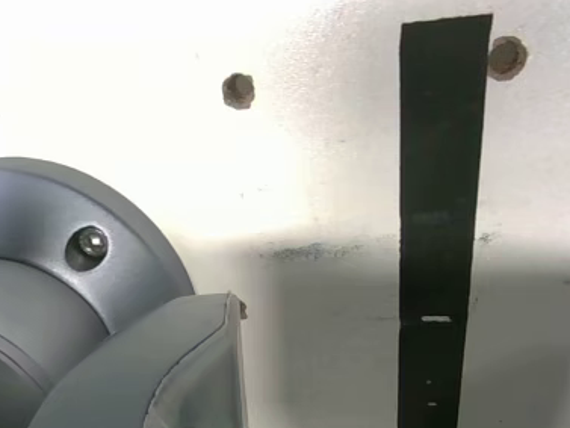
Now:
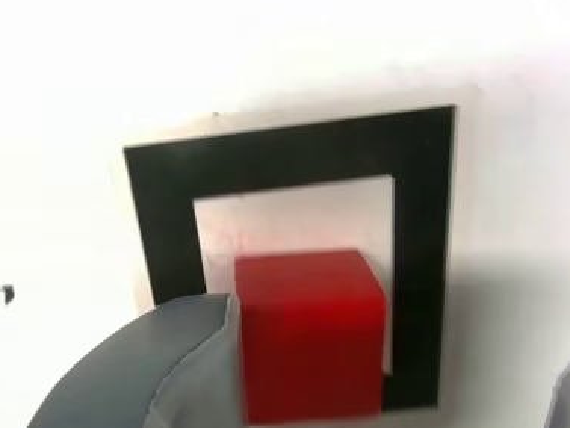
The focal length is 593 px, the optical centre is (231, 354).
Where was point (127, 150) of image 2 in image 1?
out of view
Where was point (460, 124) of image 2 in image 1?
out of view
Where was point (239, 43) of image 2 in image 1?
out of view
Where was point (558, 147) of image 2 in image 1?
out of view
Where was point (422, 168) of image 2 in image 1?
out of view
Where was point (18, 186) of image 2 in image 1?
out of view
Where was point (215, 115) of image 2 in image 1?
out of view
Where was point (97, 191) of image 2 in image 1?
out of view
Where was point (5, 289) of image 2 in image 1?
out of view
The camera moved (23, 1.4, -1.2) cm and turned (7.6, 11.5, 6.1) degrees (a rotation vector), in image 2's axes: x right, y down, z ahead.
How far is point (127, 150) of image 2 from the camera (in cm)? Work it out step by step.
In image 1: out of view, so can't triangulate
Depth ≈ 17.4 cm
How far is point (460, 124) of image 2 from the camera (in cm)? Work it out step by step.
In image 1: out of view, so can't triangulate
Depth ≈ 17.2 cm
